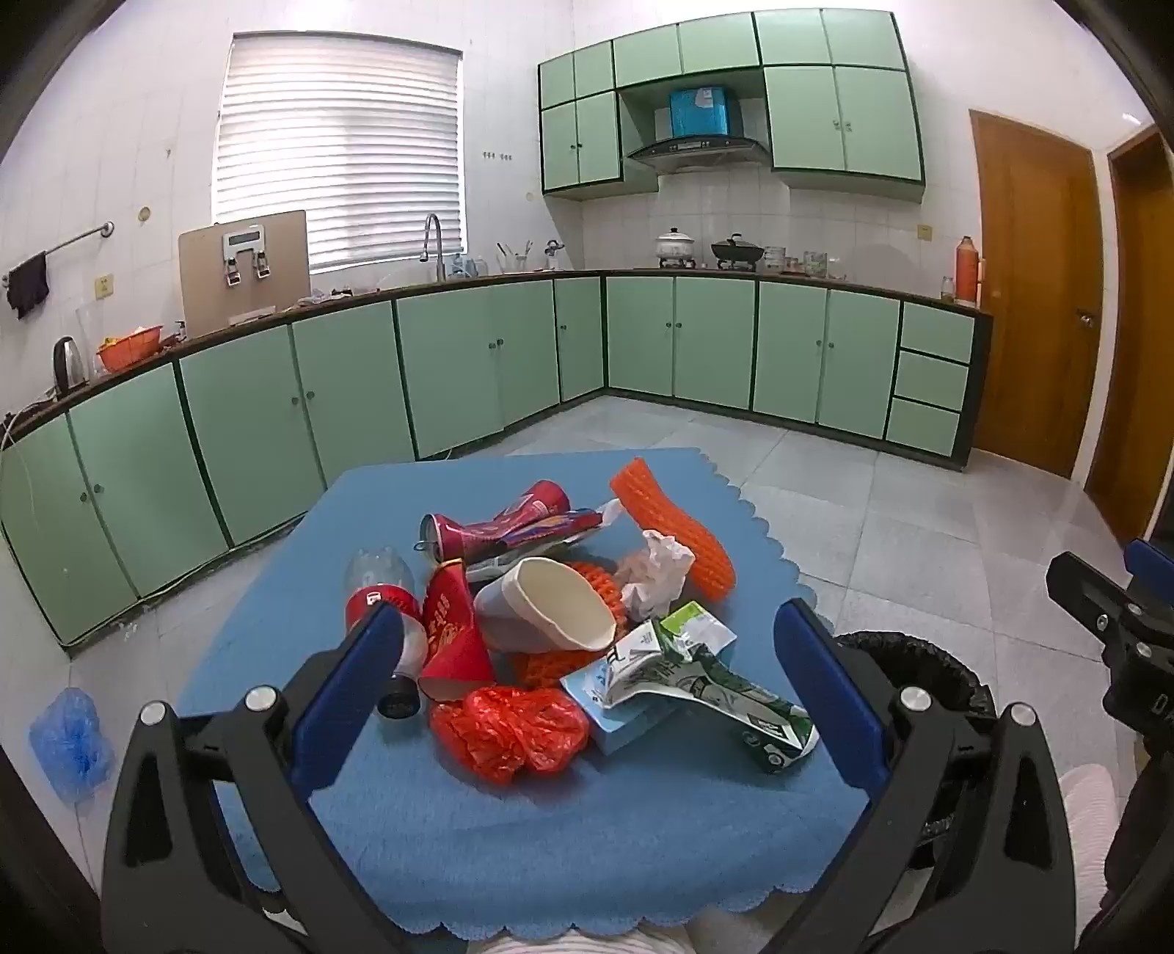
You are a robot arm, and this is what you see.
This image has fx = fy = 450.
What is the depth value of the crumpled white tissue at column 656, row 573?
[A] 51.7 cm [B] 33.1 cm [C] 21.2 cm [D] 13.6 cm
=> B
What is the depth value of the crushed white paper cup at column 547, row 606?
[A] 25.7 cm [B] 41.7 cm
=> A
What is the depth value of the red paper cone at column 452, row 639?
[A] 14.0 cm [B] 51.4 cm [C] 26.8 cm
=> C
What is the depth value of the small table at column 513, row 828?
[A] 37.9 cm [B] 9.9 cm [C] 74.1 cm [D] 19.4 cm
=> D
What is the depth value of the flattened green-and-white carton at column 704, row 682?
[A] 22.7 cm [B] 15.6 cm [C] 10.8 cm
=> A
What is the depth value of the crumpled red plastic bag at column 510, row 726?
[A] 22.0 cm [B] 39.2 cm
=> A
